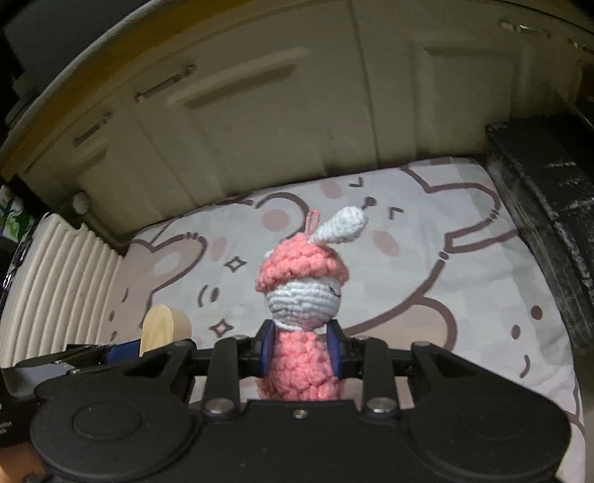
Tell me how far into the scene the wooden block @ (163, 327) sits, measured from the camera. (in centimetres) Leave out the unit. 21
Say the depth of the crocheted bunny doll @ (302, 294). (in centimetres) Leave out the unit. 13
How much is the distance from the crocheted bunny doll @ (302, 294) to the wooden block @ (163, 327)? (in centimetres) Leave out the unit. 14
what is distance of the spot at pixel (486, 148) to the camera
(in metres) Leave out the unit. 0.39
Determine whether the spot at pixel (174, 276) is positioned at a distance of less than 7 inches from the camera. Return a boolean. False
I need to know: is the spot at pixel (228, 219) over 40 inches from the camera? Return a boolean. False
